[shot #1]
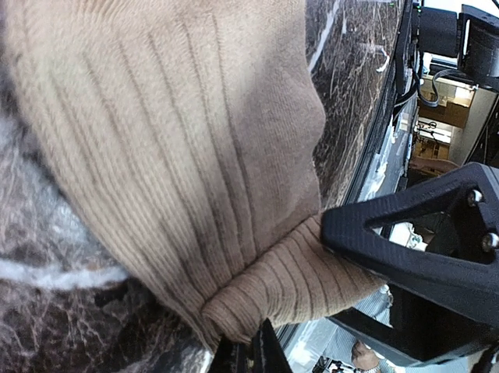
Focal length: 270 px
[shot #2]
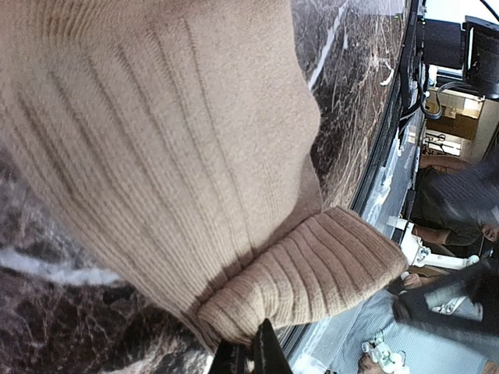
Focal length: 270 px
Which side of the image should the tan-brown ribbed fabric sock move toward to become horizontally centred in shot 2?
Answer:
Right.
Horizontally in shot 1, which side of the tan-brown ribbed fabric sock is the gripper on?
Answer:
Right.
